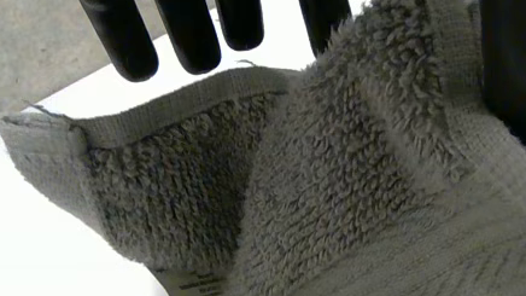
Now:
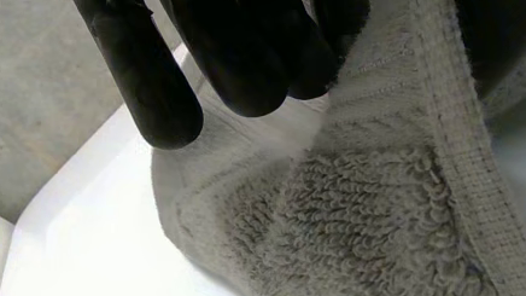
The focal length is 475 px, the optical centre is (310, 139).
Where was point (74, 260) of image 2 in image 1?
out of view
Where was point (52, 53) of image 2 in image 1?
out of view
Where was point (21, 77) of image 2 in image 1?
out of view
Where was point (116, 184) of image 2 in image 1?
out of view
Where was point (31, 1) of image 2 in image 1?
out of view
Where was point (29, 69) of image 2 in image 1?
out of view
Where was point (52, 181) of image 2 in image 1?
out of view
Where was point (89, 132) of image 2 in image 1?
out of view
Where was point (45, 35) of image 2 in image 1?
out of view
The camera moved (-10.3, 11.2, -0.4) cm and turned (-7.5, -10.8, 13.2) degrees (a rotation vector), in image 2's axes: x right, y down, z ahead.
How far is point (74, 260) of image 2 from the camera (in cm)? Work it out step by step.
Match in image 1: out of view, so can't triangulate
Estimated depth ~ 38.2 cm
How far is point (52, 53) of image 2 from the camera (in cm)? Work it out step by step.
Match in image 1: out of view, so can't triangulate
Estimated depth ~ 56.3 cm
